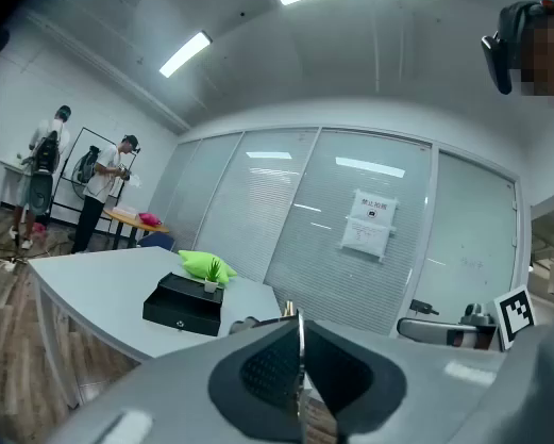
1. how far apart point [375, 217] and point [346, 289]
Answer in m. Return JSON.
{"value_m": 0.57}
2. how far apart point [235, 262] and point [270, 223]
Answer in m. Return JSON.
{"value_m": 0.51}
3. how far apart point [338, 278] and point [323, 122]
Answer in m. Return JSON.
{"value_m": 1.54}
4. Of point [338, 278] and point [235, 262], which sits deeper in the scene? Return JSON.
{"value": "point [235, 262]"}
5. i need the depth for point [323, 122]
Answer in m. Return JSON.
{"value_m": 1.53}
